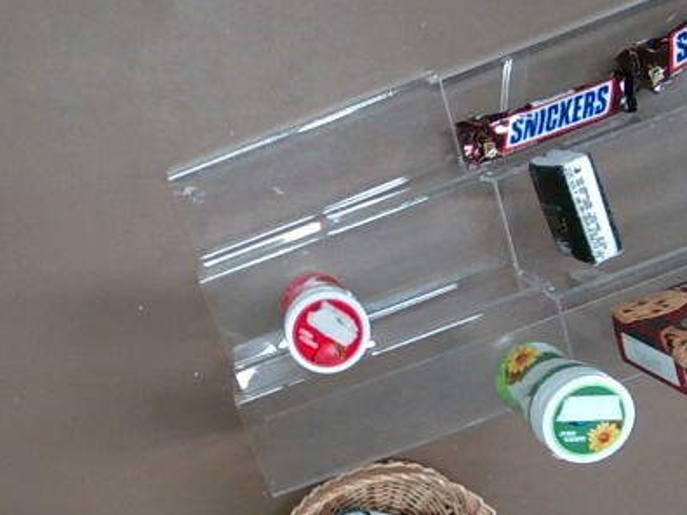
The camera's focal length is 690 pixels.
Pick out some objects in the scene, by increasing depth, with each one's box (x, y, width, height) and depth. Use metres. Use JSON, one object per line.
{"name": "white jar with green lid", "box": [496, 343, 139, 120], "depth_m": 0.366}
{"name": "white jar with red lid", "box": [282, 273, 88, 101], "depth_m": 0.408}
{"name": "chocolate candy bar", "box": [456, 75, 175, 94], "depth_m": 0.496}

